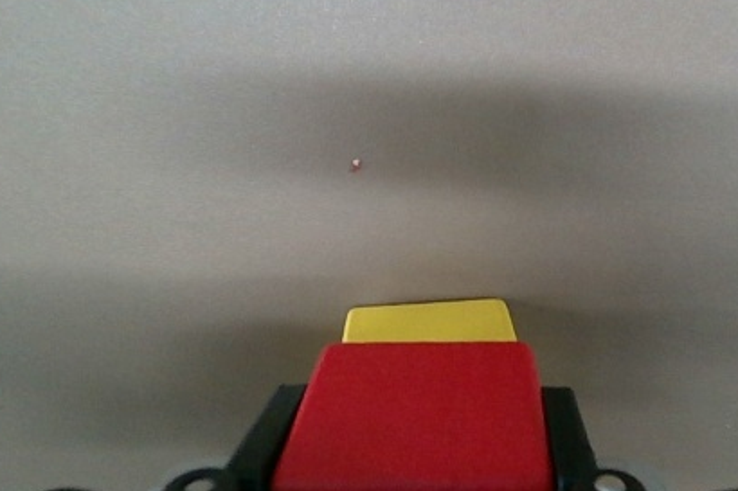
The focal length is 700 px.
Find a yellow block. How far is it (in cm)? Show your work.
Position in the image: (427, 321)
Edges: (346, 321), (512, 321)
Apparent size = 512 - 346 = 166 px
Physical size ~ 5.0 cm
Distance = focal length * physical size / apparent size = 700 * 5.0 / 166 = 21.1 cm
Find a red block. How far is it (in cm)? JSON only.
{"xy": [409, 432], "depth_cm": 13.7}
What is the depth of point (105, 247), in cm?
20.6
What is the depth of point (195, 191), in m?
0.205
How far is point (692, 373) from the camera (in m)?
0.234
